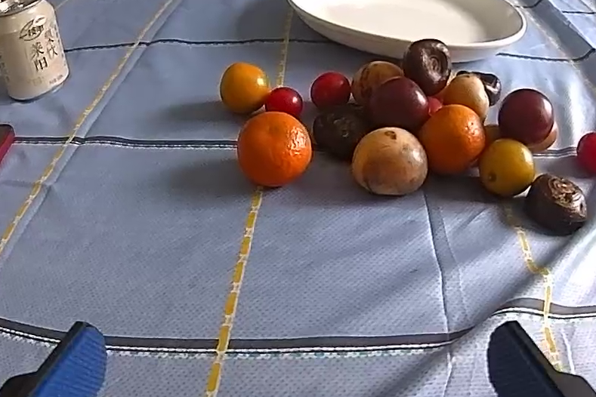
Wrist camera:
Considering only width, is the tan round fruit located at (387, 161) narrow enough to pass between fingers opened to 2cm? Return a boolean.
False
vertically in the picture, does the white plate located at (375, 8) go down or up to reach the tan round fruit located at (387, 161)?
down
In this wrist-camera image, is the white plate located at (375, 8) farther from the camera than the tan round fruit located at (387, 161) or closer to it?
farther
